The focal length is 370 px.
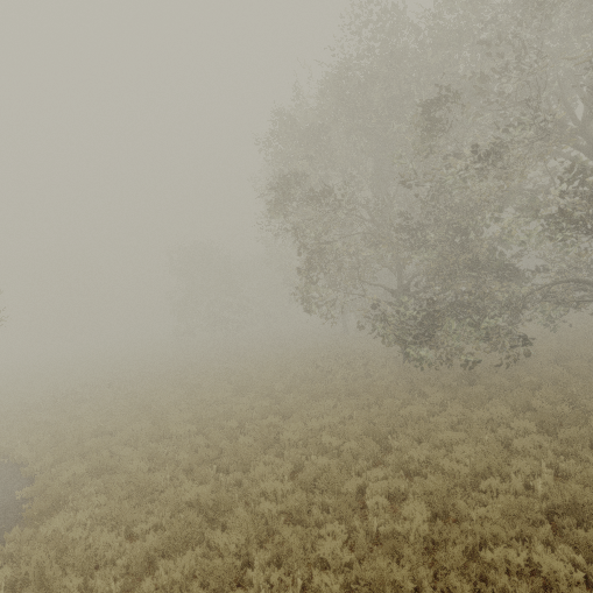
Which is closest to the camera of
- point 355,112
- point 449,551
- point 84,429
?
point 449,551

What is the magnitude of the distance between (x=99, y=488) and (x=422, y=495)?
780cm

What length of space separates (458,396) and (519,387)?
199 cm

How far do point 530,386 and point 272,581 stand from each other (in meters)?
11.7

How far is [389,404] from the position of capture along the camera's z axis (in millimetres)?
13515

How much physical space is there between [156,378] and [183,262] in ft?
83.5

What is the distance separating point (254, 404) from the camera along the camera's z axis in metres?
15.0

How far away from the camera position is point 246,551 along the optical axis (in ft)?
22.0

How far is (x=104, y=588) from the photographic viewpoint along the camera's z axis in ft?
19.7

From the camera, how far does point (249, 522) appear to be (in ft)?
22.7

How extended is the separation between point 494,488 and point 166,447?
29.7 feet

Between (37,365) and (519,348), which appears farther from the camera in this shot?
(37,365)

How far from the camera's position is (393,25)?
15.6 meters

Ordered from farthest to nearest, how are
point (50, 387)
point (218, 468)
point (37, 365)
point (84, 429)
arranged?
point (37, 365)
point (50, 387)
point (84, 429)
point (218, 468)

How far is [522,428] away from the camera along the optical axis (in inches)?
411

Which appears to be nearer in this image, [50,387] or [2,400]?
[2,400]

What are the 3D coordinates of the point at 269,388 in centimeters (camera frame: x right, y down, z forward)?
(-131, 420, 1751)

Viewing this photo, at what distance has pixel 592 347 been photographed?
19.6 metres

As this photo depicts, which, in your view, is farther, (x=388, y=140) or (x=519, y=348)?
(x=519, y=348)

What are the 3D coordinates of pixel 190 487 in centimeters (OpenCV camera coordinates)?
(-252, 445, 888)
